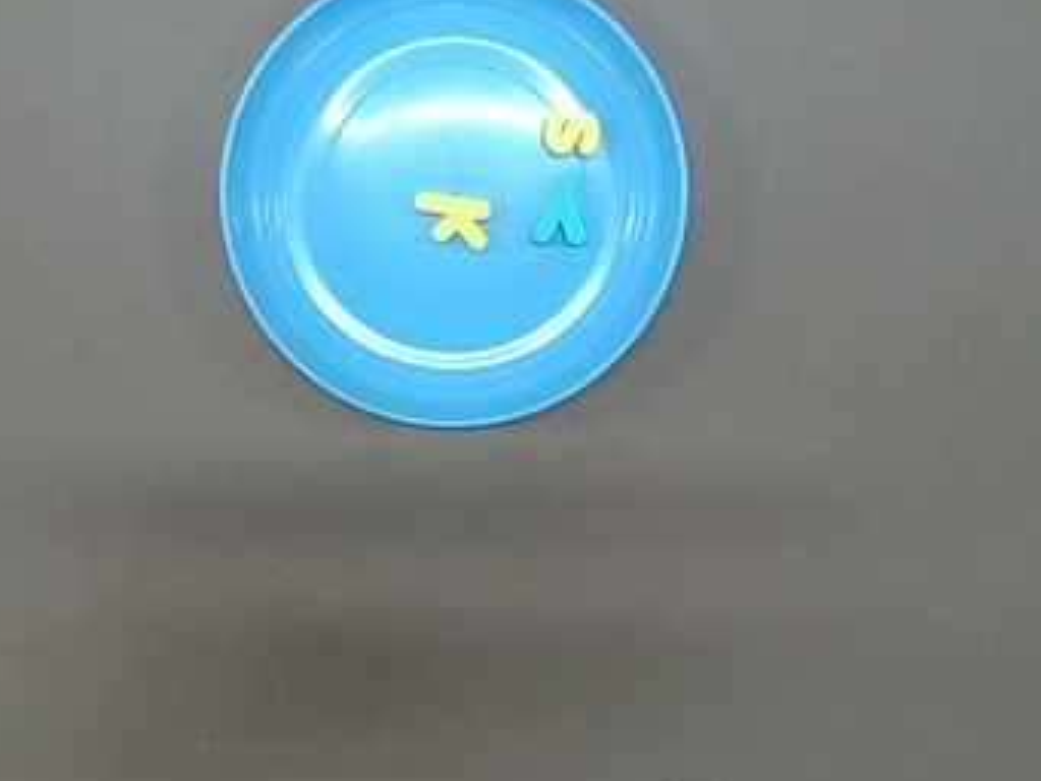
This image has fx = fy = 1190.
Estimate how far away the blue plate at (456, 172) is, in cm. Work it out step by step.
True size ≈ 19.6 cm
Opposite edges: (221, 192), (685, 192)
Size in the image = 685 - 221 = 464 px
Distance = focal length × true size / size in the image = 1190 × 19.6 / 464 = 50.3 cm
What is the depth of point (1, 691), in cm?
55.6
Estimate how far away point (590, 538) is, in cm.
53.8
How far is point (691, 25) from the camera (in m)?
0.511
